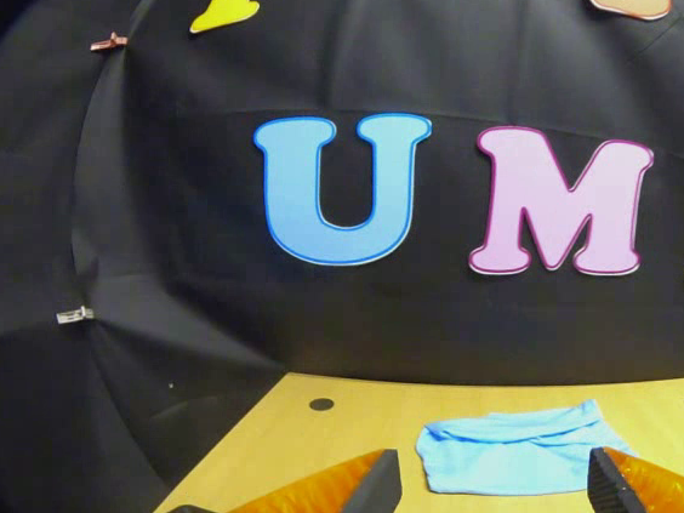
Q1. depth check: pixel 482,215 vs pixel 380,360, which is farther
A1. Pixel 380,360.

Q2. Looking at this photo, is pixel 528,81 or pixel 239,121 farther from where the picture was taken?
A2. Pixel 239,121.

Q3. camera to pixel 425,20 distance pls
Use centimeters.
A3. 61.3 cm.

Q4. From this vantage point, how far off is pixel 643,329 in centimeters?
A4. 63.0 cm.

